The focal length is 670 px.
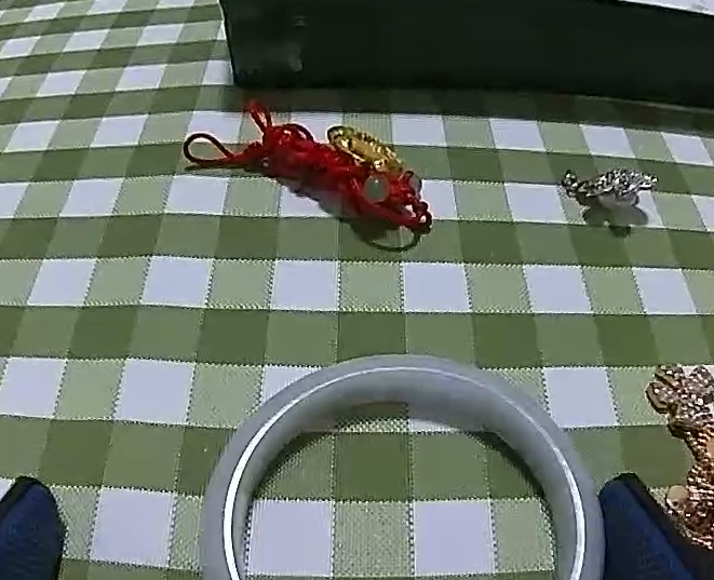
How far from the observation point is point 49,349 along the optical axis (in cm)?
13.4

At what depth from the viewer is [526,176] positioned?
6.88 inches

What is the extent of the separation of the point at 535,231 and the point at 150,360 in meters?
0.096

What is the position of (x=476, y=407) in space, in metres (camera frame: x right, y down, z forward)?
(0.023, 0.022, 0.125)

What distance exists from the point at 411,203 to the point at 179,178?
0.061 m

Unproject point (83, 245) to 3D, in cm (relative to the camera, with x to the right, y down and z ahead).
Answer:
(-6.7, -1.1, 15.3)

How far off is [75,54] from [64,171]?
67 mm

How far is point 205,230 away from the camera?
157 millimetres

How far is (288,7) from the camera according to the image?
0.171 m

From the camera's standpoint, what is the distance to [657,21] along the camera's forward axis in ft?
0.576

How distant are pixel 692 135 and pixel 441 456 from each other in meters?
0.143

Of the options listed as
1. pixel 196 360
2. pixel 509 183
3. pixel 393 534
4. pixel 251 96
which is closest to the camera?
pixel 393 534

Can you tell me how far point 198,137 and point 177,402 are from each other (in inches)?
2.92

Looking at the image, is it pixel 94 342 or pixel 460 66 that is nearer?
pixel 94 342

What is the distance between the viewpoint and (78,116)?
0.187m

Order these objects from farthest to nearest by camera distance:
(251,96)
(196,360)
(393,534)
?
(251,96) → (196,360) → (393,534)

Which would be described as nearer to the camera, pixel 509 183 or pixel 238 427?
pixel 238 427

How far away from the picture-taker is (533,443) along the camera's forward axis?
11.9 cm

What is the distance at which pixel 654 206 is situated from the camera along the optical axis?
0.557ft

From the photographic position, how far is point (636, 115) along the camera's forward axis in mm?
197

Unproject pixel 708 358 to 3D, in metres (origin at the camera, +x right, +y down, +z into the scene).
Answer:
(0.081, 0.015, 0.139)

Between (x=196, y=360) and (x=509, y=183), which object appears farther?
(x=509, y=183)

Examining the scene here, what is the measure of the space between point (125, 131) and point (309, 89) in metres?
0.056
